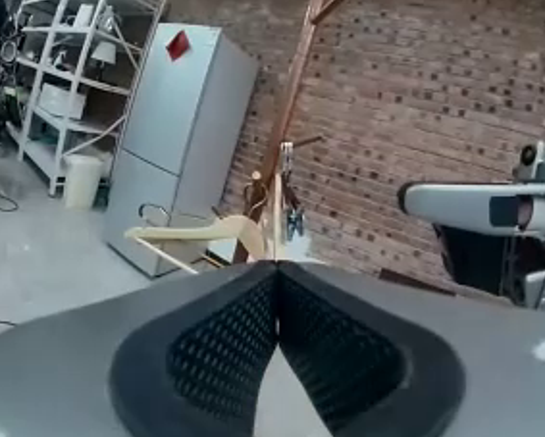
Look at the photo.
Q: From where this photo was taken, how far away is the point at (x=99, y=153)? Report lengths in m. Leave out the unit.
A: 2.702
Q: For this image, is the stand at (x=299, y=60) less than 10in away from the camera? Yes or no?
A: No
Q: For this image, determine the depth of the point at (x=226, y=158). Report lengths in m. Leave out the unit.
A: 1.955
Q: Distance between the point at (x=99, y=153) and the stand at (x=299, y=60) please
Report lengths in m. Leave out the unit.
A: 2.852
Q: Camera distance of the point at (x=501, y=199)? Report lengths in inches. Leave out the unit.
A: 6.6
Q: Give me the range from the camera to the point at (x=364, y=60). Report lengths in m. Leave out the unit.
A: 1.575
